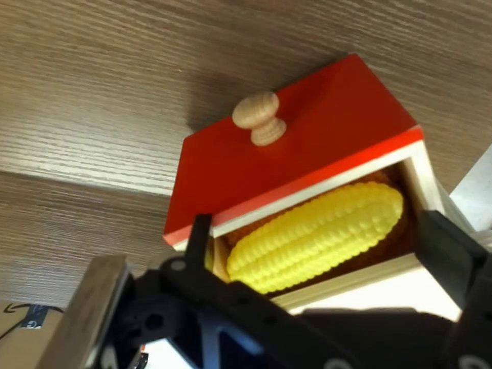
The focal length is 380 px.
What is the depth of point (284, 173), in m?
0.157
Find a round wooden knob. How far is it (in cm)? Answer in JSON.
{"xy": [254, 113], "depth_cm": 17.2}
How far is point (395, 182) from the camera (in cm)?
17.9
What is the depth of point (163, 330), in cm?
11.5
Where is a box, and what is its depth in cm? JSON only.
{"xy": [349, 141], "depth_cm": 15.3}
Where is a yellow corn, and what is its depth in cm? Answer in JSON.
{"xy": [329, 229], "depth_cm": 16.8}
